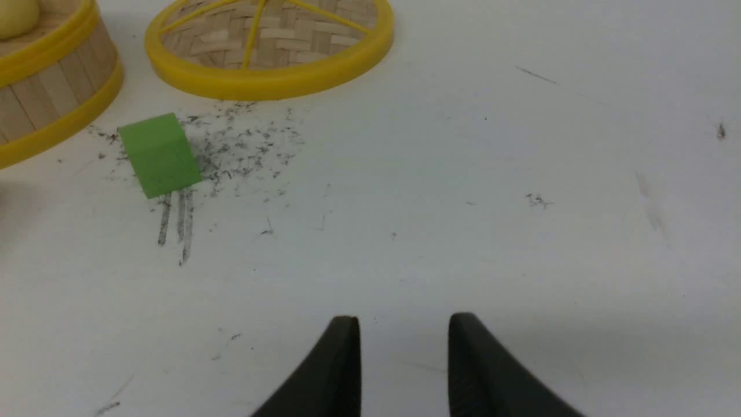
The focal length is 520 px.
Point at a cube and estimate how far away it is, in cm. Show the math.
Pixel: (158, 154)
Opposite edges: (145, 120), (175, 190)
Size in the image = √((175 − 145)² + (190 − 120)²) = 76 px
True size ≈ 4.0 cm
Distance = focal length × true size / size in the image = 520 × 4.0 / 76 = 27.4 cm
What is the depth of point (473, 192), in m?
0.28
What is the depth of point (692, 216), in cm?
26.5
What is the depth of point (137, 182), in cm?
30.2
